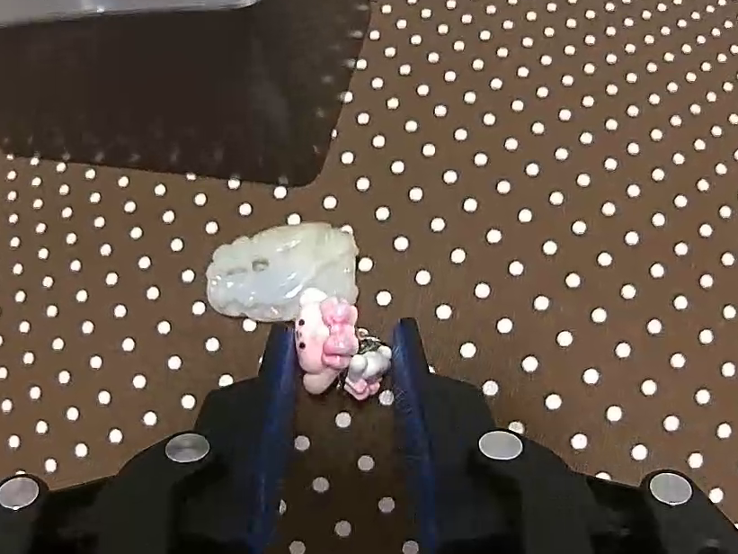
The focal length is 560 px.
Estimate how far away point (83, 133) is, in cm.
17.8
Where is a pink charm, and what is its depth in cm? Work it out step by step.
Location: (326, 341)
Edge pixels: (326, 296), (326, 390)
Size in the image = 390 - 296 = 94 px
Actual size ≈ 2.4 cm
Distance from the camera = focal length * actual size / size in the image = 560 * 2.4 / 94 = 14.3 cm
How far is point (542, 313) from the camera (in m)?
0.141
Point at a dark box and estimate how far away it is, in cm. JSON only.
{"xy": [186, 20], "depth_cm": 12.5}
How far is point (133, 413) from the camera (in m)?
0.141
